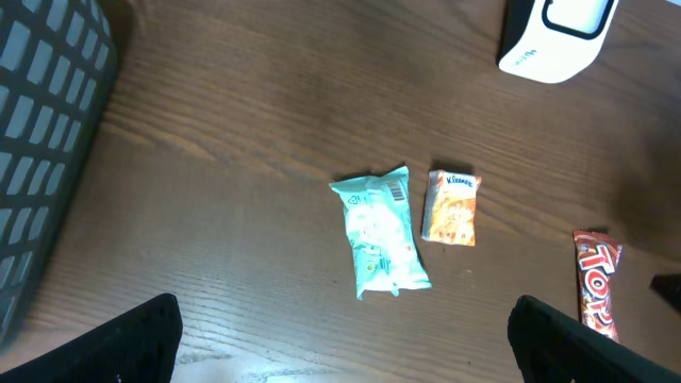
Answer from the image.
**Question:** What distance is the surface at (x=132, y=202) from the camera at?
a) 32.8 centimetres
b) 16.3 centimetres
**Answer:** a

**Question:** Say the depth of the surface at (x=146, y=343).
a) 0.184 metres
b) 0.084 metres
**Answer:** b

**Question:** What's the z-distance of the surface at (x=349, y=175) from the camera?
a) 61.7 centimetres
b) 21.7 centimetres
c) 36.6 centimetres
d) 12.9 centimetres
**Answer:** c

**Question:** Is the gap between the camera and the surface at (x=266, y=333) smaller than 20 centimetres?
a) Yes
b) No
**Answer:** b

